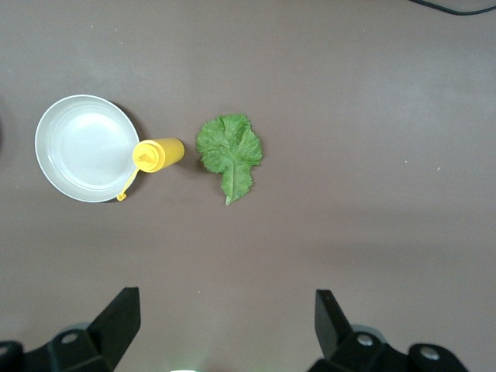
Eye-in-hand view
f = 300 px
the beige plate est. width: 187mm.
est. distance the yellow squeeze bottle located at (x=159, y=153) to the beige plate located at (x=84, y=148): 236mm.
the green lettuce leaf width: 110mm.
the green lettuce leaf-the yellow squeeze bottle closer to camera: The yellow squeeze bottle.
